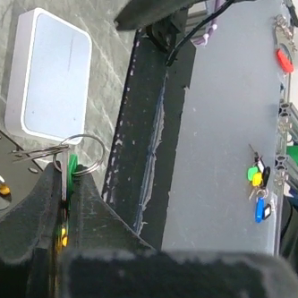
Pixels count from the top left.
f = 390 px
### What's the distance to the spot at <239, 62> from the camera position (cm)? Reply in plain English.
The z-distance from the camera to the spot at <239, 62> is 69.8cm.

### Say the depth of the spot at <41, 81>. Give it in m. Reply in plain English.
The spot at <41, 81> is at a depth of 0.300m.

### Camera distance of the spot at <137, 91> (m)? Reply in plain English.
From the lens, the spot at <137, 91> is about 0.446m away.

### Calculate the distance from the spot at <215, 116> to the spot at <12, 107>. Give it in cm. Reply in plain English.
Measured in 3D, the distance from the spot at <215, 116> to the spot at <12, 107> is 38.2cm.

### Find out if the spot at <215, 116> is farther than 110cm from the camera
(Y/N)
N

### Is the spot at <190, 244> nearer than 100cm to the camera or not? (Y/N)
Y

